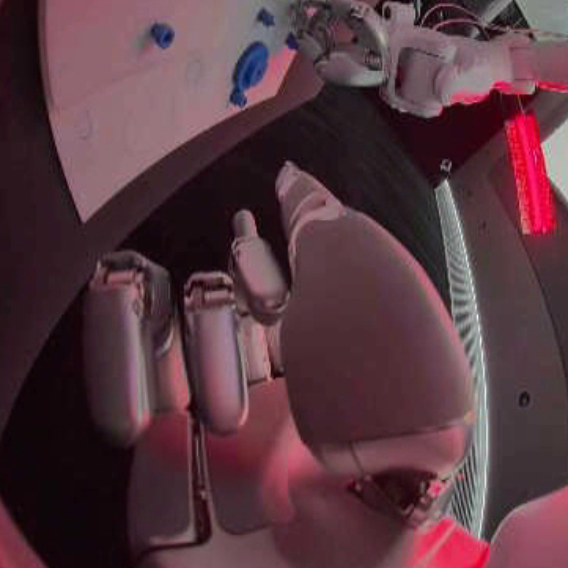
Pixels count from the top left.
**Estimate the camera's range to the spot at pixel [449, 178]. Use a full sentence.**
Relative to the camera, the spot at pixel [449, 178] sits at a depth of 202 cm.

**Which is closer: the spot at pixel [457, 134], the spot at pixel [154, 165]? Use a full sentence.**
Between the spot at pixel [457, 134] and the spot at pixel [154, 165], the one closer to the camera is the spot at pixel [154, 165].

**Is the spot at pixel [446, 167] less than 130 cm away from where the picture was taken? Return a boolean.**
false

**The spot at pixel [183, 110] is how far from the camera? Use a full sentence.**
The spot at pixel [183, 110] lies at roughly 19 cm from the camera.

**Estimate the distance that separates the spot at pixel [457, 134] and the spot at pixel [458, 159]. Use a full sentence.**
The spot at pixel [457, 134] and the spot at pixel [458, 159] sit about 26 cm from each other.

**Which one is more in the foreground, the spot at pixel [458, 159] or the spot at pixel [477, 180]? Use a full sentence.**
Of the spot at pixel [477, 180] and the spot at pixel [458, 159], the one nearer the lens is the spot at pixel [477, 180].

